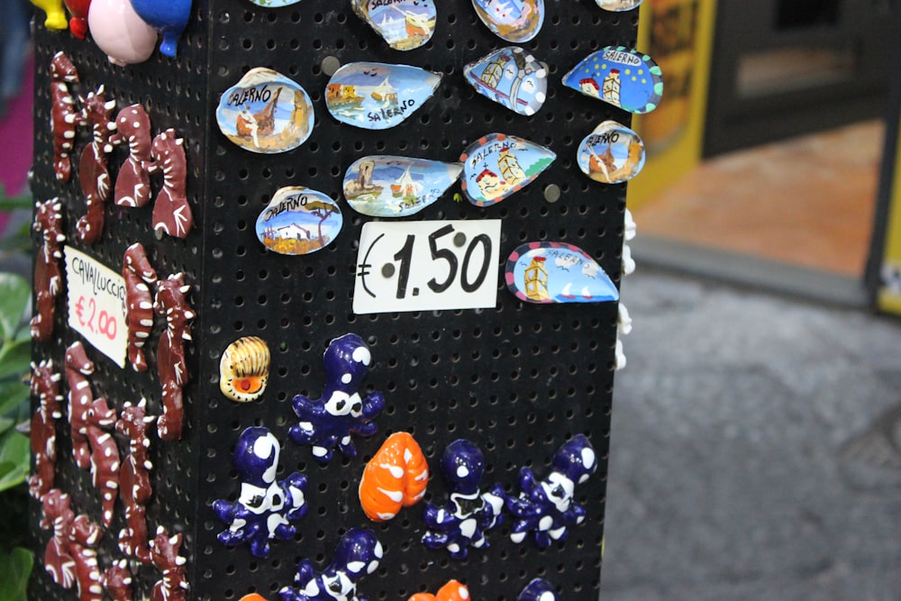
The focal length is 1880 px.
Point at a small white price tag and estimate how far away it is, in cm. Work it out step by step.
Position in the image: (427, 266)
Edge pixels: (357, 275), (497, 257)
Size in pixels = √((497 - 357)² + (275 - 257)²) = 141 px
True size ≈ 6.5 cm
Depth = focal length · true size / size in pixels = 1880 · 6.5 / 141 = 86.7 cm
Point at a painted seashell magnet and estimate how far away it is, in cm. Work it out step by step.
Position in the image: (396, 185)
Edge pixels: (344, 190), (459, 177)
Size in pixels = √((459 - 344)² + (190 - 177)²) = 116 px
True size ≈ 5.1 cm
Depth = focal length · true size / size in pixels = 1880 · 5.1 / 116 = 82.7 cm
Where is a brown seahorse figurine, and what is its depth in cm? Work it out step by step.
Position in the image: (173, 350)
Edge pixels: (171, 439), (177, 273)
Size in pixels = √((177 - 171)² + (439 - 273)²) = 166 px
True size ≈ 7.3 cm
Depth = focal length · true size / size in pixels = 1880 · 7.3 / 166 = 82.7 cm
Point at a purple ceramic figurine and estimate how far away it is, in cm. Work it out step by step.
Position in the image: (260, 496)
Edge pixels: (258, 556), (264, 428)
Size in pixels = √((264 - 258)² + (556 - 428)²) = 128 px
True size ≈ 5.8 cm
Depth = focal length · true size / size in pixels = 1880 · 5.8 / 128 = 85.2 cm
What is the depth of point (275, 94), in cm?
79.8
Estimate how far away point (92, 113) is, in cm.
87.7
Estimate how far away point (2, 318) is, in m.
1.135
